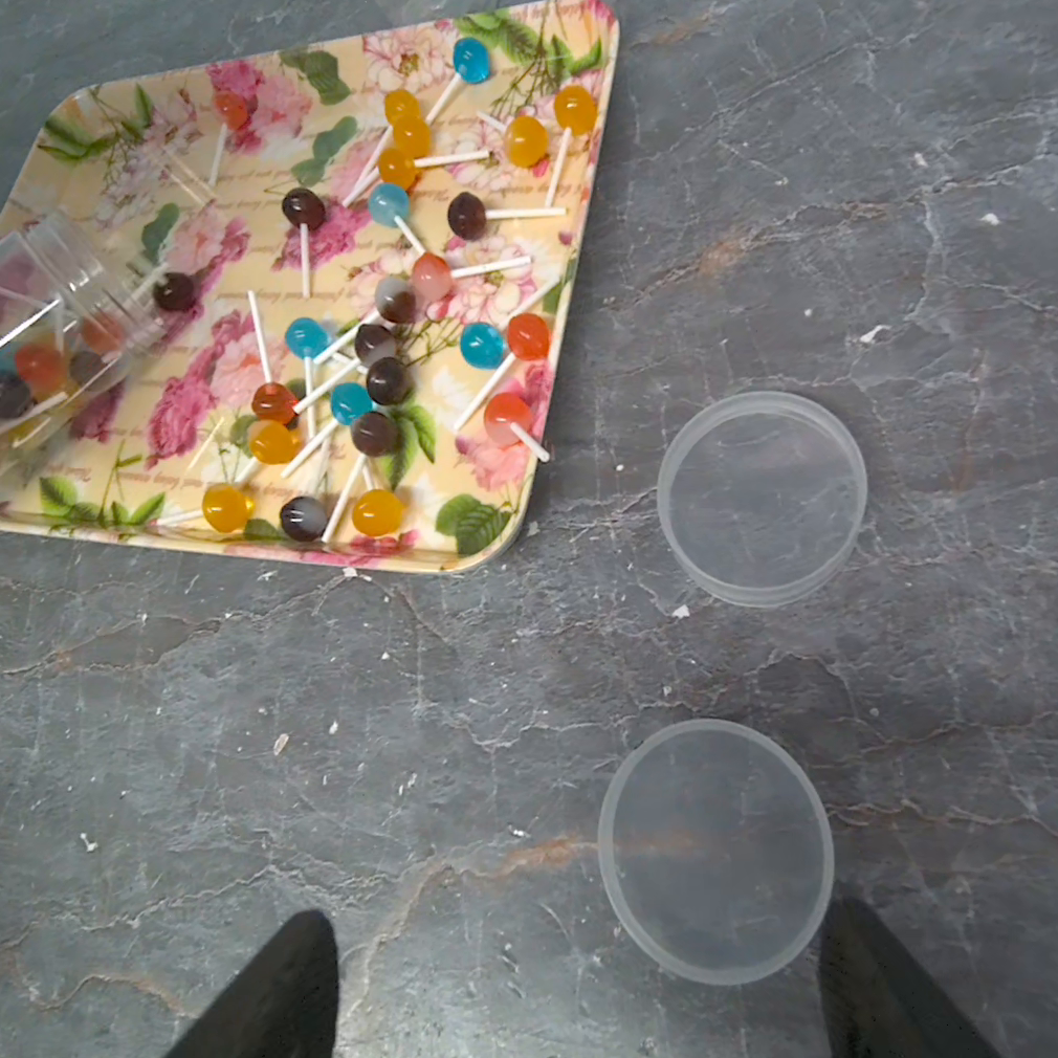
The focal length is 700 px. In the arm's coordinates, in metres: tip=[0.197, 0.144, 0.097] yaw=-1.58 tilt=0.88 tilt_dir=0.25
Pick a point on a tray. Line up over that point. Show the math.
Tray: pixel (92, 117)
Spot straight below the gripper: (680, 923)
Gap right in the picture: about -0.275 m
Gap up in the picture: about 0.333 m
Picture right, in the arm's axes = (cos(yaw), sin(yaw)) = (cos(-1.58), sin(-1.58)) = (-0.009, -1.000)
Picture up, in the arm's axes = (-sin(yaw), cos(yaw)) = (1.000, -0.009)
Move = gap right * picture right + gap up * picture up = -0.275 * (-0.009, -1.000) + 0.333 * (1.000, -0.009) = (0.335, 0.272) m
Goal = tip + move = (0.197, 0.144) + (0.335, 0.272) = (0.532, 0.416) m
Distance to move = sqrt(0.335^2 + 0.272^2) = 0.432 m
Already lined up (within 0.02 m)? 0.432 >= 0.02, so no
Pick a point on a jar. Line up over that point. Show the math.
Jar: pixel (15, 350)
Spot straight below the gripper: (680, 923)
Gap right in the picture: about -0.241 m
Gap up in the picture: about 0.181 m
Picture right, in the arm's axes = (cos(yaw), sin(yaw)) = (cos(-1.58), sin(-1.58)) = (-0.009, -1.000)
Picture up, in the arm's axes = (-sin(yaw), cos(yaw)) = (1.000, -0.009)
Move = gap right * picture right + gap up * picture up = -0.241 * (-0.009, -1.000) + 0.181 * (1.000, -0.009) = (0.183, 0.239) m
Goal = tip + move = (0.197, 0.144) + (0.183, 0.239) = (0.380, 0.383) m
Distance to move = sqrt(0.183^2 + 0.239^2) = 0.301 m
Already lined up (within 0.02 m)? 0.301 >= 0.02, so no
